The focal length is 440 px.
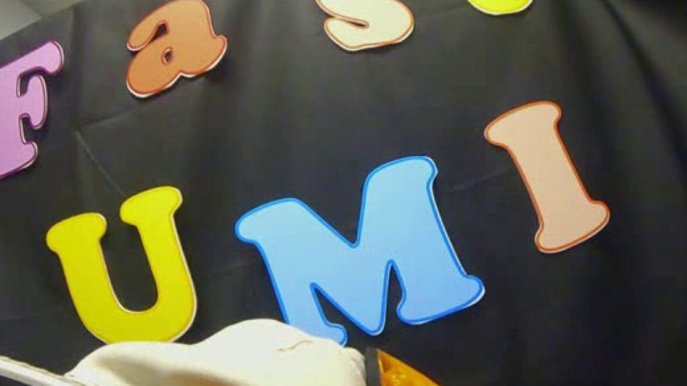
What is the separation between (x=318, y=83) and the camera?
72.7cm

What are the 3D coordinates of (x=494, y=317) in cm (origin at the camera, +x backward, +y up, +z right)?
(-64.5, -23.9, 24.7)

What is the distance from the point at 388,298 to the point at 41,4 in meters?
2.865

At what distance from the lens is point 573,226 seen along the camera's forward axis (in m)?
0.664

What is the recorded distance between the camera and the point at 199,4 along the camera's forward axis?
0.769 metres

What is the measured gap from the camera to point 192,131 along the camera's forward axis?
2.331 ft

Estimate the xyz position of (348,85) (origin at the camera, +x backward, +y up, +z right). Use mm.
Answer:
(-728, 216, 9)

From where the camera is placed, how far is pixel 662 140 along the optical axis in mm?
659

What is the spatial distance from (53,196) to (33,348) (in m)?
0.362

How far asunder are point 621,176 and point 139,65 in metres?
0.973

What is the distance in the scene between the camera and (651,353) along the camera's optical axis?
2.048 ft

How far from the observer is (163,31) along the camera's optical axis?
2.515 ft

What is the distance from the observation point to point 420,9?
0.770 meters

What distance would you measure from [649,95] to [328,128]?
25.65 inches

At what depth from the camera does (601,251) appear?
0.662 meters

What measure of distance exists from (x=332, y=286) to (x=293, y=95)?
373 mm

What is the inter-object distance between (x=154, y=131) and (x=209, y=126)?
0.368 feet

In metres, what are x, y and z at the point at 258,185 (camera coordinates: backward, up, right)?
(-0.691, 0.013, -0.140)
